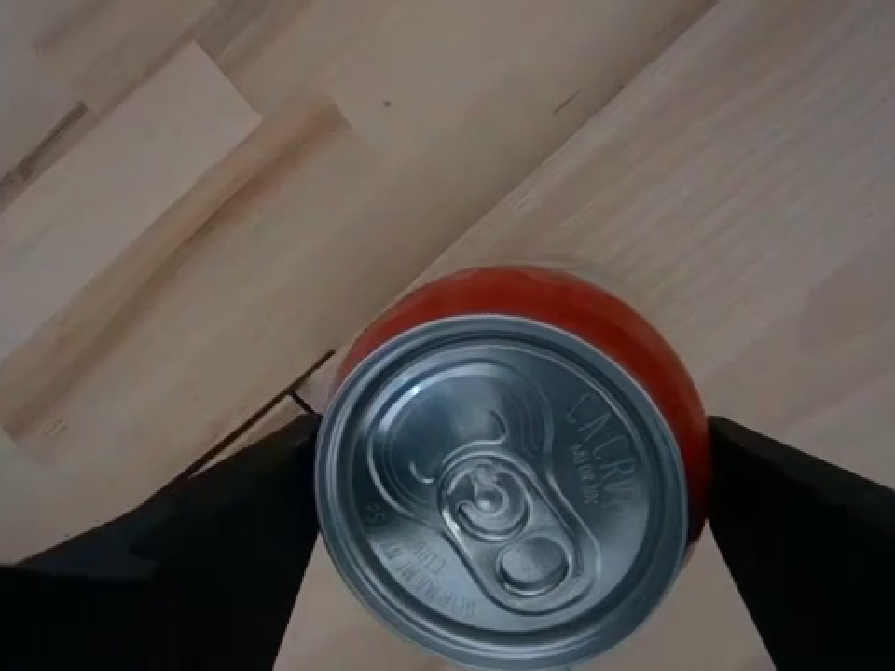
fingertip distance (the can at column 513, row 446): 24 mm
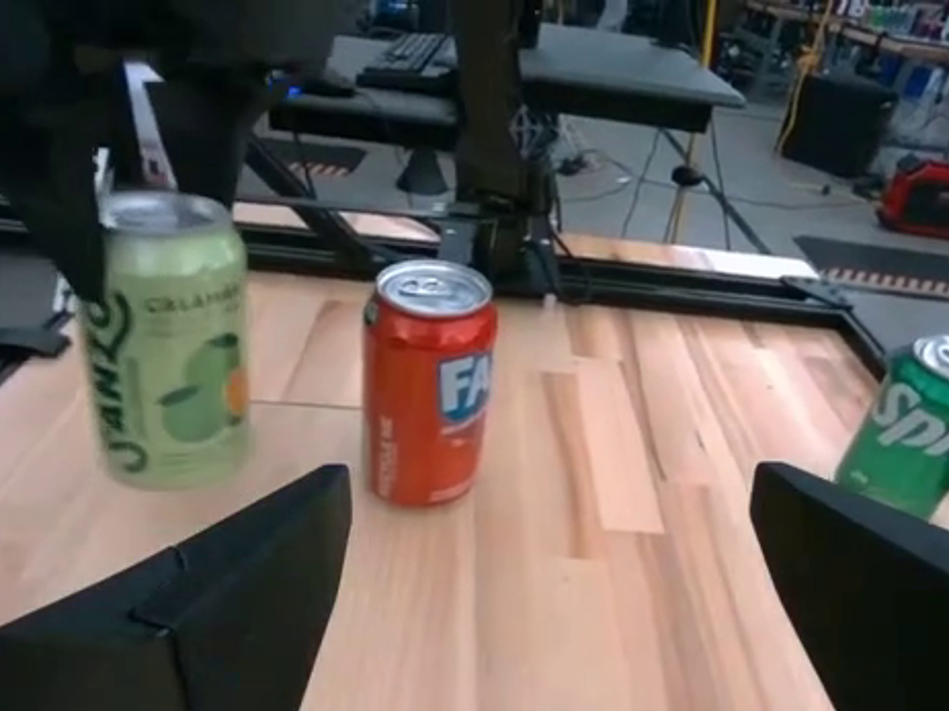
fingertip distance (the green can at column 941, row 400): 387 mm
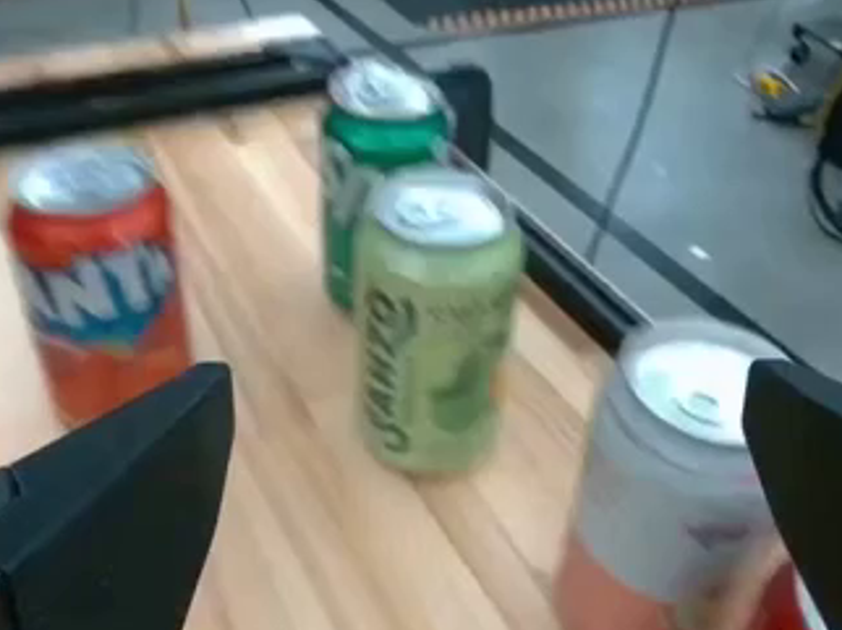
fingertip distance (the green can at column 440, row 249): 200 mm
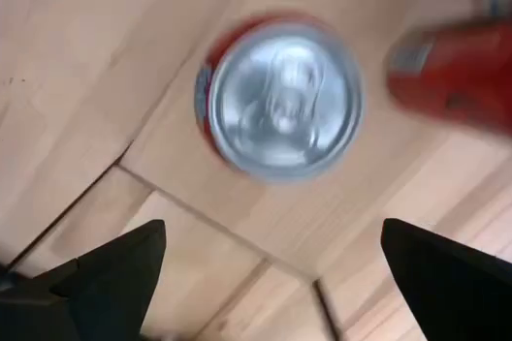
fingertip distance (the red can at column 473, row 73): 128 mm
